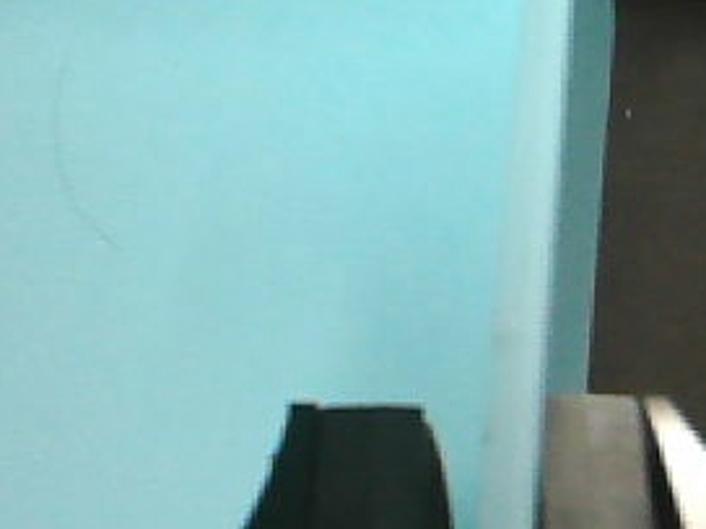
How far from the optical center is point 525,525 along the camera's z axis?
0.330 ft

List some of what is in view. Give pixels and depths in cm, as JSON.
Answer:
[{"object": "bin", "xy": [32, 211], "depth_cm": 24.0}]

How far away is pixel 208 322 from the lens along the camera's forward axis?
235mm

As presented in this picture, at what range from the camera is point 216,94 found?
0.247 m

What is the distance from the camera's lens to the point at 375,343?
23.2 centimetres

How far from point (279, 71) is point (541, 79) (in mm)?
127

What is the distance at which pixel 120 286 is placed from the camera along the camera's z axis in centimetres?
23.6

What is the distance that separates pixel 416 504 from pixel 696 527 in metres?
0.021

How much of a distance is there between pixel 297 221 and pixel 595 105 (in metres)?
0.068

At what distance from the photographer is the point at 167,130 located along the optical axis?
24.3 cm

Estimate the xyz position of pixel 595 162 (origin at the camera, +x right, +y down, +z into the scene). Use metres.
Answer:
(0.034, -0.014, 0.178)

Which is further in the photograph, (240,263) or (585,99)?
(240,263)

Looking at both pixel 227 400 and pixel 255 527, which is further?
pixel 227 400

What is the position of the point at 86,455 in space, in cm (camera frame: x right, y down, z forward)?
(-4.6, 3.3, 23.3)

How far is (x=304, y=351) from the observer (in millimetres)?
234

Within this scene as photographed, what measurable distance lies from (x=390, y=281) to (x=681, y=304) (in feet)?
1.509

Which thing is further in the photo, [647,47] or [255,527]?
[647,47]

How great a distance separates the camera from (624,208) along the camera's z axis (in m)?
0.716
